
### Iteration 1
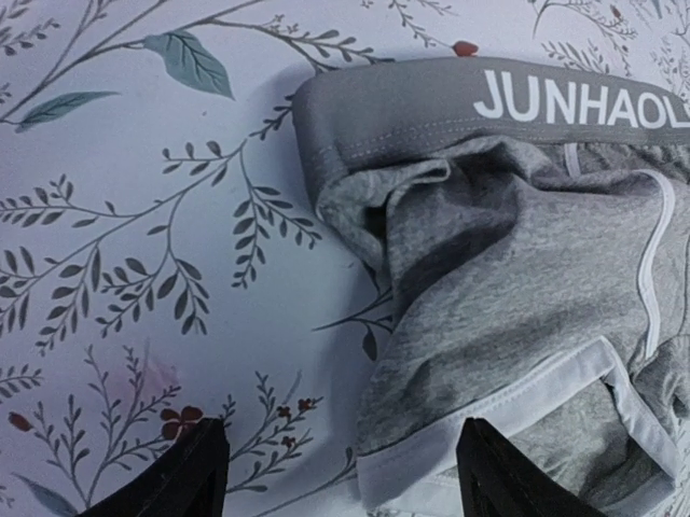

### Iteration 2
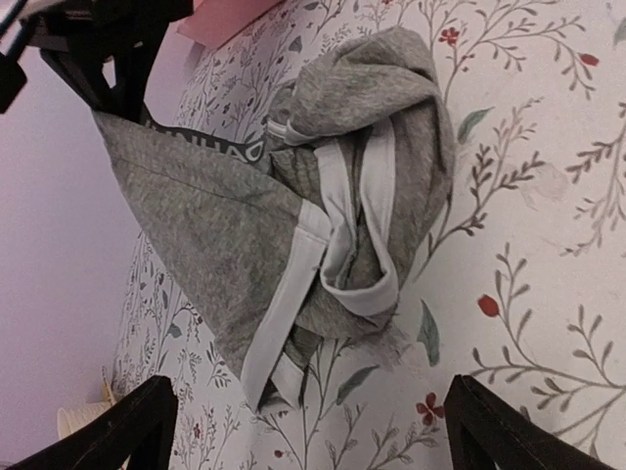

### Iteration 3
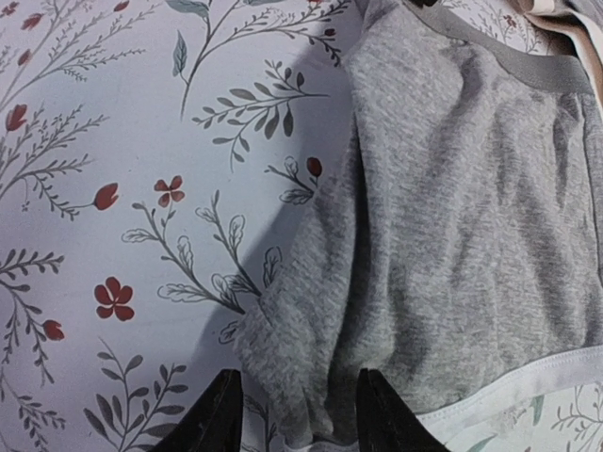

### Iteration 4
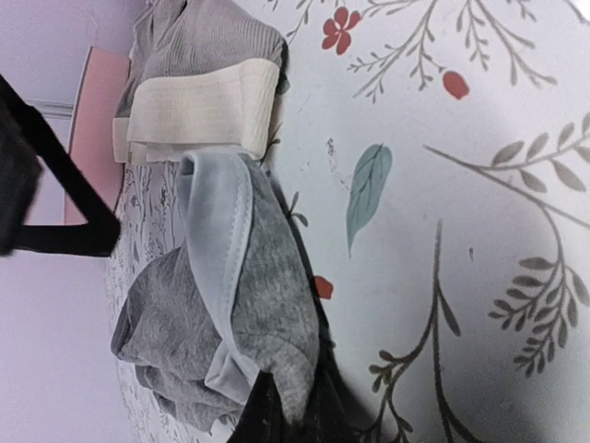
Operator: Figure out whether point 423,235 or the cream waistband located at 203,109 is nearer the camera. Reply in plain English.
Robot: Point 423,235 is the nearer one.
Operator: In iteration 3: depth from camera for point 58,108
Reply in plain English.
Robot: Maybe 11.2 cm.
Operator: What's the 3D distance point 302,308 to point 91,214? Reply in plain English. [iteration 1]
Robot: That's roughly 7.1 cm.
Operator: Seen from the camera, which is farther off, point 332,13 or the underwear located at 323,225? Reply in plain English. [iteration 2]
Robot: Point 332,13 is deeper.
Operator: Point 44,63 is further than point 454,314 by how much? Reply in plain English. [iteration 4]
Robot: That's about 43.4 cm.
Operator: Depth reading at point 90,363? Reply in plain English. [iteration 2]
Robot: Maybe 46.0 cm.
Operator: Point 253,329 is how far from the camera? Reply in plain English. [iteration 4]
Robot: 8.2 cm.
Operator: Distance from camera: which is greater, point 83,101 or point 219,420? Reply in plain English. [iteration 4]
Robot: Point 83,101, by depth.
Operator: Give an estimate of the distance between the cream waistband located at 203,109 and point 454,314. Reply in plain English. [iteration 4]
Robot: 13.2 cm
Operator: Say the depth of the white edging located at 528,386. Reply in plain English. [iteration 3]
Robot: Looks like 10.2 cm.
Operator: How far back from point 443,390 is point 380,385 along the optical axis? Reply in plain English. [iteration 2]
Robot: Around 2.3 cm deeper.
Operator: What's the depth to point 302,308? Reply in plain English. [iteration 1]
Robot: Depth: 10.5 cm.
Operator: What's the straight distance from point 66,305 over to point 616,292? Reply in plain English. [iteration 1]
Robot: The distance is about 18.2 cm.
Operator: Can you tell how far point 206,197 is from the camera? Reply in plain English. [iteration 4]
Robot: 9.0 cm, roughly.
